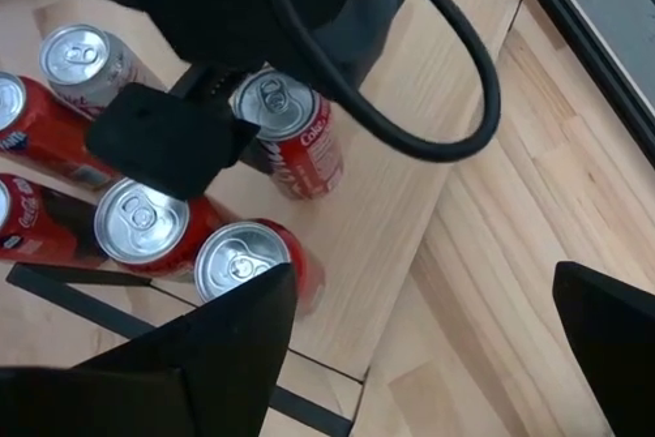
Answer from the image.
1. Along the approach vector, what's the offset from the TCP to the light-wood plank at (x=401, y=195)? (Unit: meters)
About 0.266 m
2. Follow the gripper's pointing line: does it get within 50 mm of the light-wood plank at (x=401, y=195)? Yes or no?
No
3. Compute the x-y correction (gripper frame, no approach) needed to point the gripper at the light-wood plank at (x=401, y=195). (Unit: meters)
Left by 0.003 m / down by 0.071 m
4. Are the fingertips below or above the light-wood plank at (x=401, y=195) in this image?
Below
